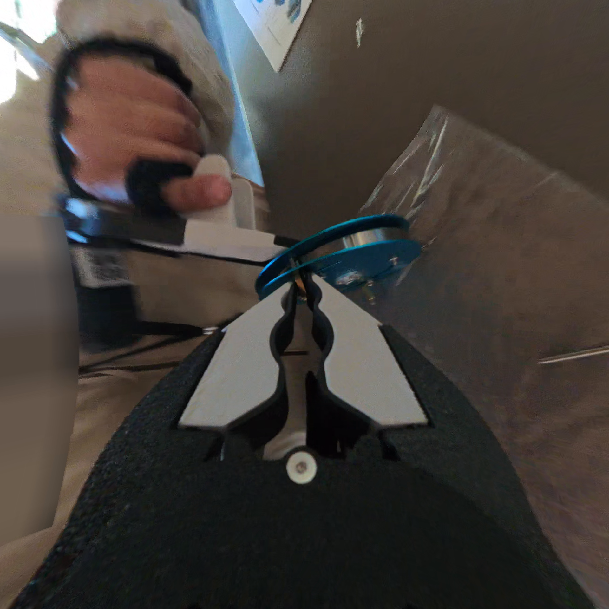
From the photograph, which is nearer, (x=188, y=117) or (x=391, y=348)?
(x=391, y=348)

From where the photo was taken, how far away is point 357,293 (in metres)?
0.25

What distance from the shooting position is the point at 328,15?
0.896 ft

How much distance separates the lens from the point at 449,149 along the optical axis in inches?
7.39

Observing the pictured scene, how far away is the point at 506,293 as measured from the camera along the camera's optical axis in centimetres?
16.4

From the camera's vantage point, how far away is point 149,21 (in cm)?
19.4

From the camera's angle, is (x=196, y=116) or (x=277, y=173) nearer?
(x=196, y=116)

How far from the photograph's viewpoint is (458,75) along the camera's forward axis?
7.20 inches

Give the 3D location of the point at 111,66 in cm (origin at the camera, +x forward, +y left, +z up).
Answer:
(14.6, 11.0, 13.6)

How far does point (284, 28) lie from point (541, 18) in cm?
30.3

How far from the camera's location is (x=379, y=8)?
229 millimetres

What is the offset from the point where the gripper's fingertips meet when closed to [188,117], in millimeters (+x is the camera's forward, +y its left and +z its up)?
(20, 77, 111)

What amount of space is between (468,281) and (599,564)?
16.6cm

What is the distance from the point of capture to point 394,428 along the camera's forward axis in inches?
2.48

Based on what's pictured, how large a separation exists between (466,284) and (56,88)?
0.28 meters

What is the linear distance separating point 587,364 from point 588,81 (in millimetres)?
152

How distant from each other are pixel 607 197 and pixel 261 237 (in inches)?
7.23

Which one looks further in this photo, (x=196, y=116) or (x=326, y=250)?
(x=196, y=116)

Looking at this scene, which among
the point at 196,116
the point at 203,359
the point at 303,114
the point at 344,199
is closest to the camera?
the point at 203,359

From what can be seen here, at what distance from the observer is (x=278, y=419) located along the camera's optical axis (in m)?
0.07

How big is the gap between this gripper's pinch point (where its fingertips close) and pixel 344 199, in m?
0.15

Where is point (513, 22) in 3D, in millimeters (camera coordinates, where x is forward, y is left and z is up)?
(160, -131, 176)

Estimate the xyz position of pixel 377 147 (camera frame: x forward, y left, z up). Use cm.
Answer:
(23.2, -6.7, 14.2)

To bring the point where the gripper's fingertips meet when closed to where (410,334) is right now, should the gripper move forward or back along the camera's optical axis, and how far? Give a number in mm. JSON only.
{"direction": "forward", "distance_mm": 60}

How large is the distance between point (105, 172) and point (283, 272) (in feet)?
0.39

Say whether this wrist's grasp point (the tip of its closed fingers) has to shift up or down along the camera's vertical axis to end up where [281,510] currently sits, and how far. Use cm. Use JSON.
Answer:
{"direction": "down", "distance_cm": 5.2}

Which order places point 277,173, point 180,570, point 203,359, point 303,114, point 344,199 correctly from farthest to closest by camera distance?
point 277,173 > point 303,114 > point 344,199 > point 203,359 > point 180,570
